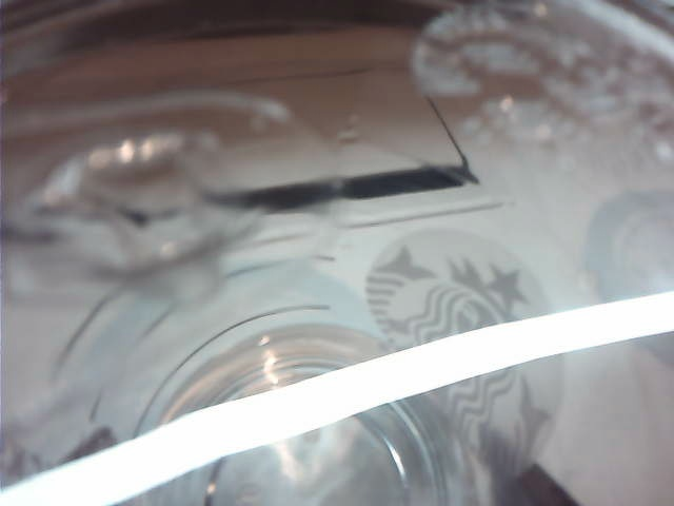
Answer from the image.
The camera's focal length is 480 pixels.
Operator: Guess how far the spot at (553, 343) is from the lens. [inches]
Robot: 6.8 inches
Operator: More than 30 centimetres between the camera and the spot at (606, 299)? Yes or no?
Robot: No
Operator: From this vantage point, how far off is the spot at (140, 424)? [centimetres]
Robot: 14.6 centimetres
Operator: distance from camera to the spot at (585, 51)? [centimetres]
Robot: 30.8 centimetres
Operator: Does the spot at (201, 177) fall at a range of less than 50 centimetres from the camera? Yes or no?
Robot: Yes
